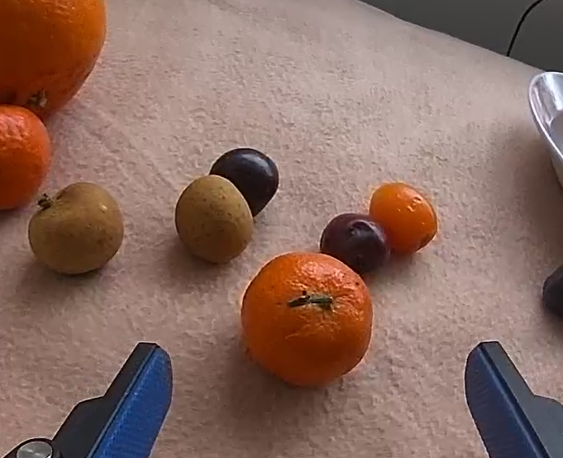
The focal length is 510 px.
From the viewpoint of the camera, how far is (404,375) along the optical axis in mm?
153

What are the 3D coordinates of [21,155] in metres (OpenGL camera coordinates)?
(-0.084, 0.023, -0.146)

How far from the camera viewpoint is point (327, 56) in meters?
0.27

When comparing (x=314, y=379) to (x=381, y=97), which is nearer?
(x=314, y=379)

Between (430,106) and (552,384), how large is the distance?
167mm

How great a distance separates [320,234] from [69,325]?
0.319ft

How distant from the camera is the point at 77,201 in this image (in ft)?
0.46

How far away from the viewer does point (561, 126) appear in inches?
10.86

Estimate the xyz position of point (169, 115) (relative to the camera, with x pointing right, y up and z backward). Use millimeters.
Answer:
(-48, 48, -211)

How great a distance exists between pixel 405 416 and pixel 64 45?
16.9 centimetres

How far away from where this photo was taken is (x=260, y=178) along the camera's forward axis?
0.584ft

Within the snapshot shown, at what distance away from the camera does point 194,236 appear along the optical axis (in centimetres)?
15.8

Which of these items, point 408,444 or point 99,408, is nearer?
point 99,408

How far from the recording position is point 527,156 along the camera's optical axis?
0.866 ft

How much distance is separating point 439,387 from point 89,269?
116 millimetres

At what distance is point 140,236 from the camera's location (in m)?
0.17

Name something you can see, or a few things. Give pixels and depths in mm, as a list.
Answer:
- small orange fruit (403, 217): 182 mm
- big orange (18, 27): 145 mm
